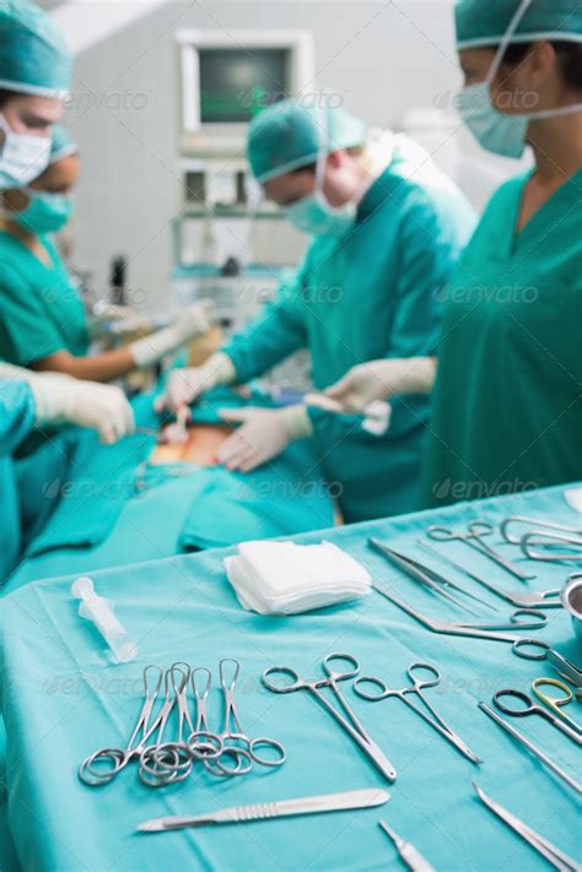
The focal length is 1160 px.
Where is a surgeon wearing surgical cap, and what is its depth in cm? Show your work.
Position in the image: (343, 297)
Edge pixels: (343, 514), (357, 120)
Span in the image = √((357 − 343)² + (514 − 120)²) = 394 px
Physical span ≈ 88.6 cm
Distance = focal length × physical span ÷ span in the image = 1160 × 88.6 ÷ 394 = 260.9 cm
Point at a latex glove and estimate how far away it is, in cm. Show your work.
Position in the image: (382, 382)
Edge pixels: (324, 395), (435, 368)
Span in the image = √((435 − 324)² + (395 − 368)²) = 114 px
Physical span ≈ 25.0 cm
Distance = focal length × physical span ÷ span in the image = 1160 × 25.0 ÷ 114 = 254.4 cm
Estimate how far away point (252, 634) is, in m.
1.697
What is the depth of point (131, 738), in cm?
153.9
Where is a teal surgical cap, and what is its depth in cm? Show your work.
Position in the image: (298, 136)
Edge pixels: (247, 151), (359, 119)
Span in the image = √((359 − 247)² + (151 − 119)²) = 116 px
Physical span ≈ 25.7 cm
Distance = focal length × physical span ÷ span in the image = 1160 × 25.7 ÷ 116 = 257.0 cm
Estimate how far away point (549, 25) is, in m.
2.079
